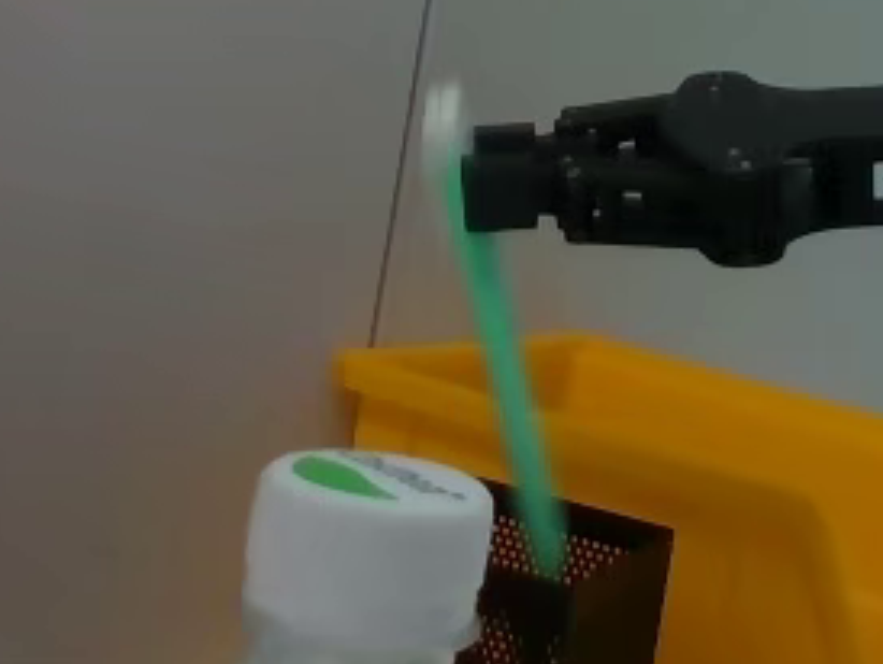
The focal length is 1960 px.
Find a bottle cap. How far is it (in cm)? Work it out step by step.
Pixel: (365, 539)
Edge pixels: (249, 529), (485, 569)
Apparent size = √((485 − 249)² + (569 − 529)²) = 239 px
Actual size ≈ 3.0 cm
Depth = focal length × actual size ÷ apparent size = 1960 × 3.0 ÷ 239 = 24.6 cm
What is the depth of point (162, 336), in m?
0.577
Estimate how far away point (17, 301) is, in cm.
53.0
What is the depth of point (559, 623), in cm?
46.6
